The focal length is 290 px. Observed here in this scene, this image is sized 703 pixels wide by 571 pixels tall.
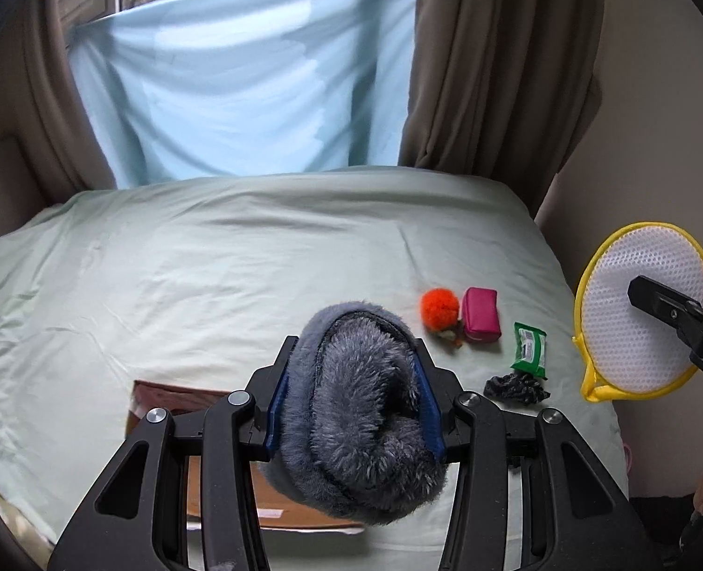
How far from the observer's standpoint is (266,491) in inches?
11.98

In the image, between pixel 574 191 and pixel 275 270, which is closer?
pixel 275 270

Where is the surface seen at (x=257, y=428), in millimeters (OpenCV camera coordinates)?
(-26, 40, 71)

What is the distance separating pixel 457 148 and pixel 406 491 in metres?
0.805

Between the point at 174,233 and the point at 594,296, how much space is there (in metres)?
0.758

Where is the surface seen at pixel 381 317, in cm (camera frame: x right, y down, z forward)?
(1.1, 1.2, 10.5)

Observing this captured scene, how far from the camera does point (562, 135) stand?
0.581m

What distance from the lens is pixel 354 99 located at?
757mm

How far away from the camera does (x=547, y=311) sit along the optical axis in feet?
1.706

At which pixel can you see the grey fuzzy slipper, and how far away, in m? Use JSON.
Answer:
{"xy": [362, 420], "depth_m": 0.078}

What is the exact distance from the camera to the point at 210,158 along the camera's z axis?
86.5 cm

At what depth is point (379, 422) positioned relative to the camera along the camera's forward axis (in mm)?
80

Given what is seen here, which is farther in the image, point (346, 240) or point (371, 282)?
point (346, 240)

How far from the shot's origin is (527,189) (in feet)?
2.566

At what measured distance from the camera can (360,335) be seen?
96 mm

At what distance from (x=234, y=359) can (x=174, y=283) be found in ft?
0.737

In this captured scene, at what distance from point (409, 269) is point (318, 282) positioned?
7.20 inches

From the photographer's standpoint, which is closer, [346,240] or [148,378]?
[148,378]
